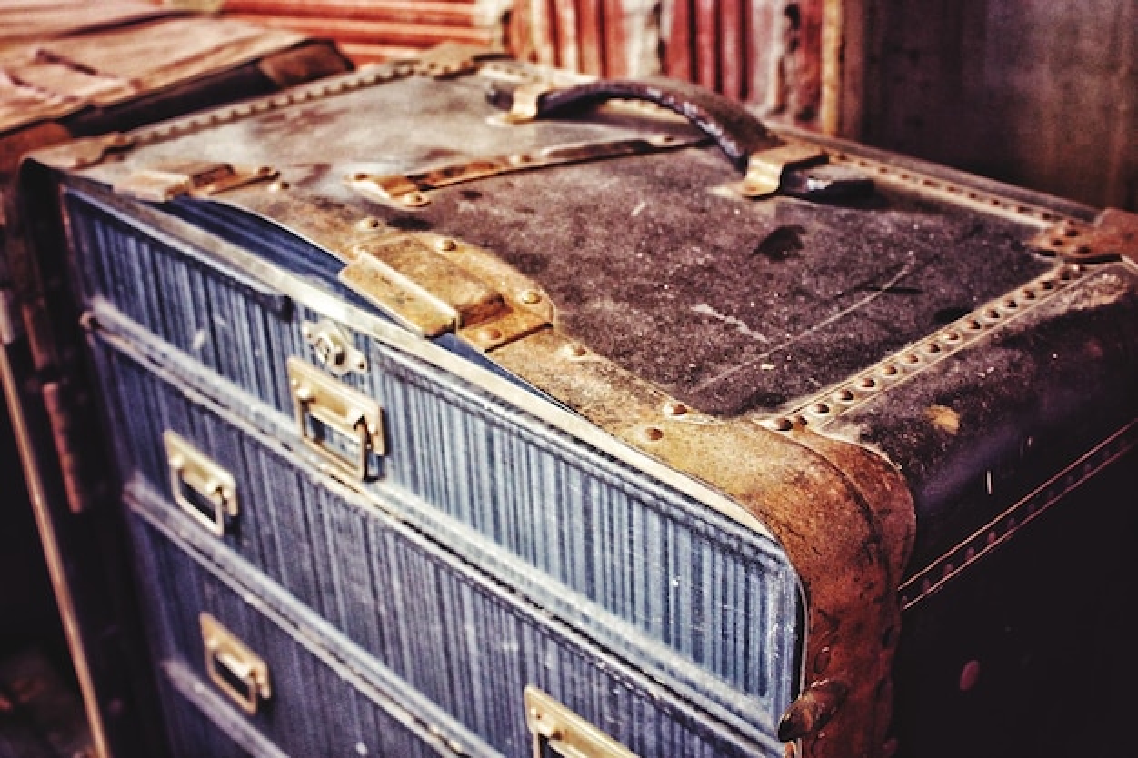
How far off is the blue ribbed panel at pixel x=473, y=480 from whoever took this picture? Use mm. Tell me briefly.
Approximately 992 mm.
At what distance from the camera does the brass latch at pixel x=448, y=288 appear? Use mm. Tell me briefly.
Approximately 967 mm.
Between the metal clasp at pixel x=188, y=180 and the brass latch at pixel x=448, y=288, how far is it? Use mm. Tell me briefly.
Approximately 234 mm.
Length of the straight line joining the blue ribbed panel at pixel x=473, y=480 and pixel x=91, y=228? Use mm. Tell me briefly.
About 383 mm apart.
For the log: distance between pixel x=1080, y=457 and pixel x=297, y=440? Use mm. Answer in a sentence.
I'd say 453 mm.
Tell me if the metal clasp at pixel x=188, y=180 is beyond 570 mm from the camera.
yep
